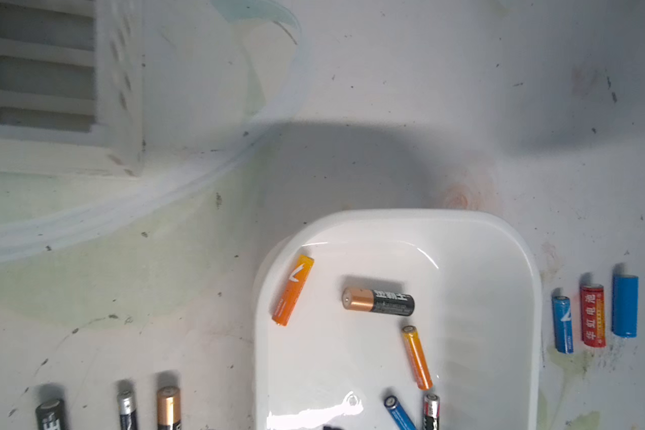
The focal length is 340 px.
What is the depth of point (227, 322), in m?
0.215
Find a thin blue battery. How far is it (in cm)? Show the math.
Position in the image: (562, 302)
Opposite edges: (560, 296), (564, 353)
Apparent span = sqrt((564 - 560)**2 + (353 - 296)**2) = 57 px
Actual span ~ 4.5 cm
Distance from the camera = focal length * actual span / apparent span = 340 * 4.5 / 57 = 26.8 cm
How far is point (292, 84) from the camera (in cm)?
21.3
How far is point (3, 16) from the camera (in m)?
0.171
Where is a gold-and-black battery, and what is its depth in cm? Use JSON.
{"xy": [51, 413], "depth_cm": 18.5}
